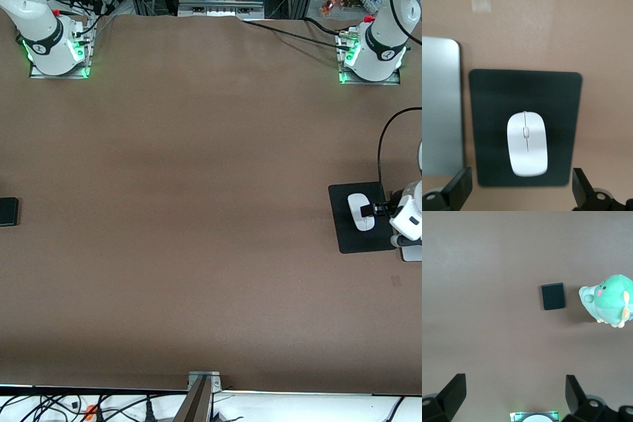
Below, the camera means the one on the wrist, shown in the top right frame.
1. what's the real distance the mouse located at (526, 143) to the spot at (630, 181)
Report lengths in inches. Tell me briefly.
8.7 in or so.
2. Depth of the spot at (437, 95) from the viewer? Report lengths in inches. Answer in a sentence.
It's about 9.3 in away.
3. Tell me the distance between the camera and the spot at (596, 187). Report lengths in inches. Answer in a sentence.
I'd estimate 12.2 in.
4. Camera distance of the mouse located at (526, 143)? Report lengths in inches. Tell me briefly.
Close to 9.7 in.
5. What's the range from the camera to the spot at (593, 196)? Report lengths in inches. Tell me briefly.
Maybe 4.0 in.
